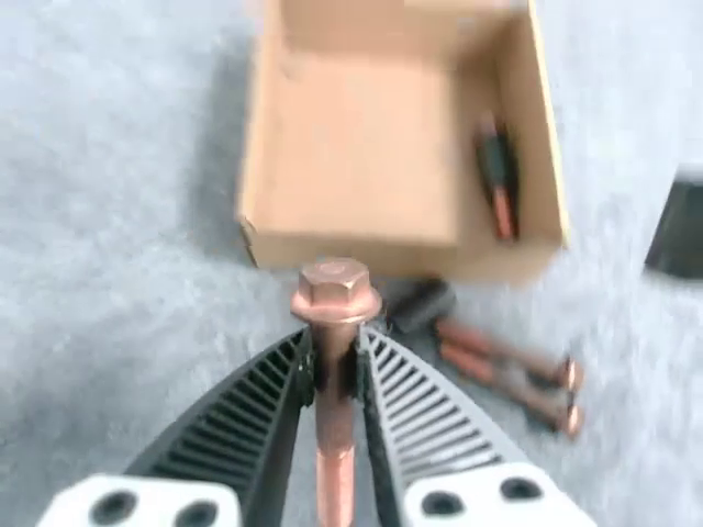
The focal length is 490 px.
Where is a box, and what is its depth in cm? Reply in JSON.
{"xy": [371, 90], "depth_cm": 31.3}
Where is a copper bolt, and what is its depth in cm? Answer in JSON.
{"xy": [335, 299], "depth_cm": 10.9}
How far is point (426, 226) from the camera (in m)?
0.277
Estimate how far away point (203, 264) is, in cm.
26.7
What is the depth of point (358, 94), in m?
0.311
